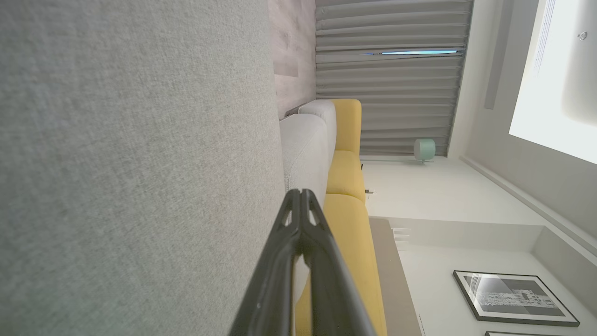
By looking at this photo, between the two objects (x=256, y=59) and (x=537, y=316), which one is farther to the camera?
(x=537, y=316)

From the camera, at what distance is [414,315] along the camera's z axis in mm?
1154

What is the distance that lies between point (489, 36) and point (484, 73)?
1.502 feet

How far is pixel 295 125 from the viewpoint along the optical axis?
3.654 ft

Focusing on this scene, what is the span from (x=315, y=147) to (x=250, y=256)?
81.7cm

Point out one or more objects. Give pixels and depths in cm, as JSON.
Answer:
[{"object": "yellow sofa", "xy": [347, 178], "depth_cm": 202.6}]

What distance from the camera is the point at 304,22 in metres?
2.43

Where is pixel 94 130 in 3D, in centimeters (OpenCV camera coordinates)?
(-8.7, -2.0, 9.5)

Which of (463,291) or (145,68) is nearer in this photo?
(145,68)

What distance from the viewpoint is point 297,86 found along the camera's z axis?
7.151 feet

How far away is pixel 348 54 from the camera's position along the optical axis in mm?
3231

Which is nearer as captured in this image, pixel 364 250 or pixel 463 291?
pixel 364 250

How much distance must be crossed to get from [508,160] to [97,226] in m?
3.50

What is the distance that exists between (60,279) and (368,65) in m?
3.73

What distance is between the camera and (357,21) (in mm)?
3062

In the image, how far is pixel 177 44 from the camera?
0.14 meters

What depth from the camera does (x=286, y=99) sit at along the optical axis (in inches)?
71.52

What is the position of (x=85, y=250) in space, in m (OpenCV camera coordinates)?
(-0.090, 0.031, 0.093)
